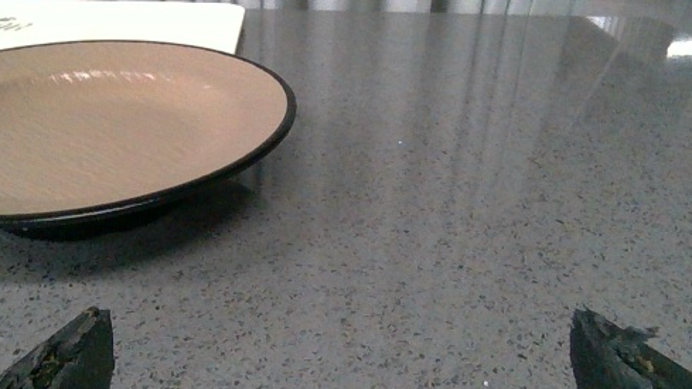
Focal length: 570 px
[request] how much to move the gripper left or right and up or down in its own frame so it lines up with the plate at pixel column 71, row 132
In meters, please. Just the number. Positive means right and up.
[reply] -0.129, -0.057
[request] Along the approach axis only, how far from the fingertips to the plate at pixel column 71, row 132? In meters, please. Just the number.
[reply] 0.219
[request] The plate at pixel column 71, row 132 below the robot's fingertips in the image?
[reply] no
